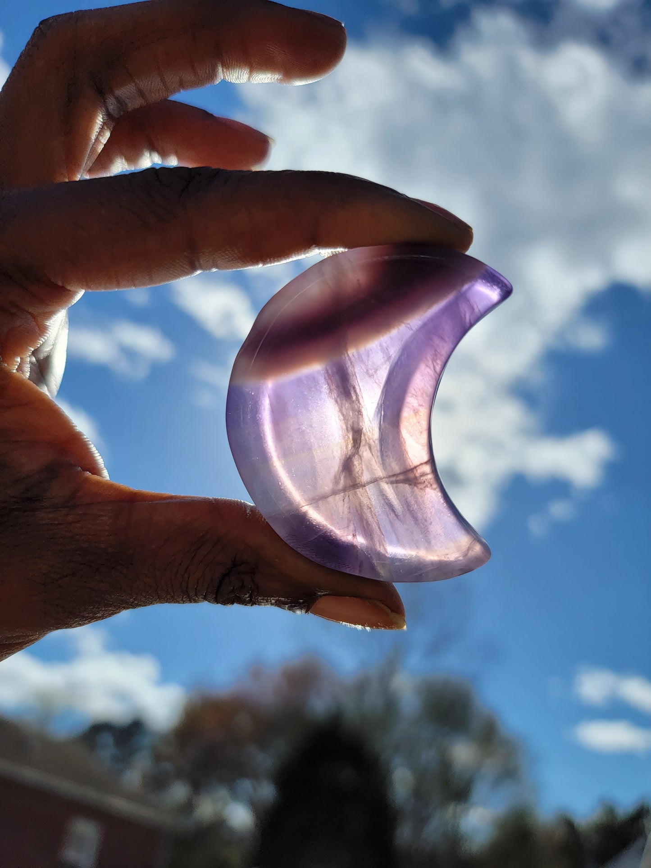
Prompt: What's your best estimate of how long the translucent gemstone at <359, 411> is? In mm, please. Digits only.
Response: 56

